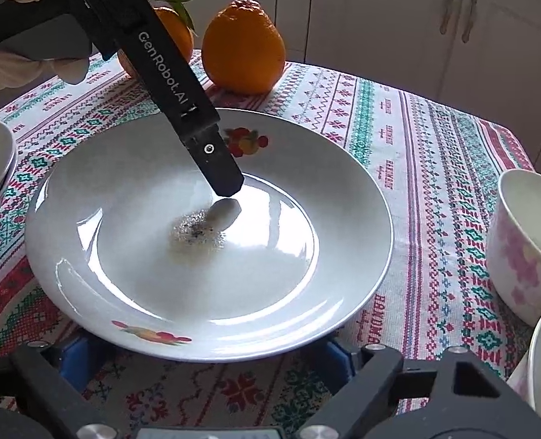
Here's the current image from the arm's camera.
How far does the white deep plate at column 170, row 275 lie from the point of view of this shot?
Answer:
6.3in
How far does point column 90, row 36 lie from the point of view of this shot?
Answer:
5.7in
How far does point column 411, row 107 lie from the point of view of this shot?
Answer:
15.4in
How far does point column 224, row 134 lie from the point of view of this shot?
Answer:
9.0in
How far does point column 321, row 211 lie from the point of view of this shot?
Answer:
7.7in
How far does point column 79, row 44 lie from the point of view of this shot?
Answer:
6.2in
